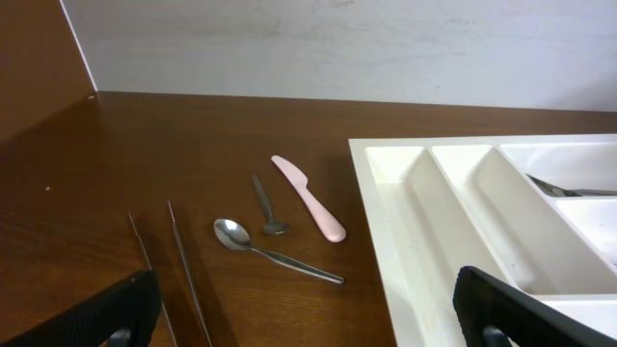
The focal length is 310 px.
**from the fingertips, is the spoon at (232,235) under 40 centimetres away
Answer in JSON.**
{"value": true}

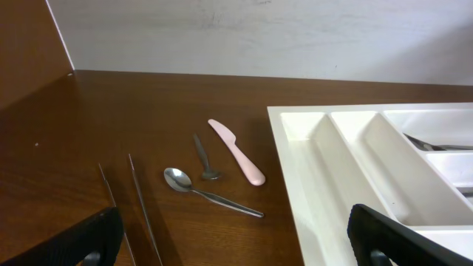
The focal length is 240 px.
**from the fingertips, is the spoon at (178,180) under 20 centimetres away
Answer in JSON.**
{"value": false}

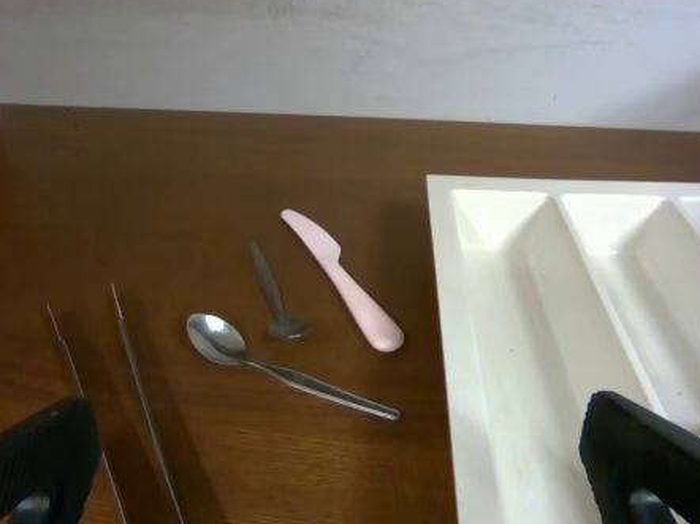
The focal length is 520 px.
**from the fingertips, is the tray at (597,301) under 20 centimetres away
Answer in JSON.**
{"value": false}

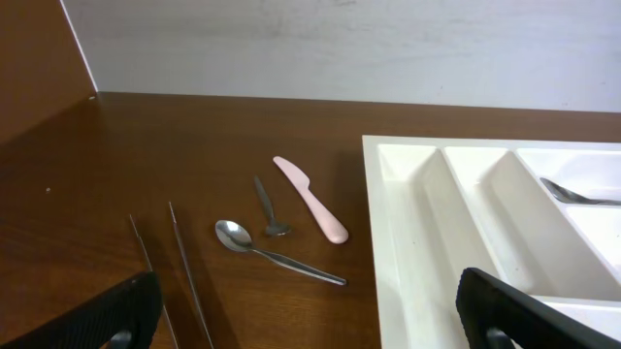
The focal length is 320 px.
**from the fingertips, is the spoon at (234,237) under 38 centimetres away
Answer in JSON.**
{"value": true}

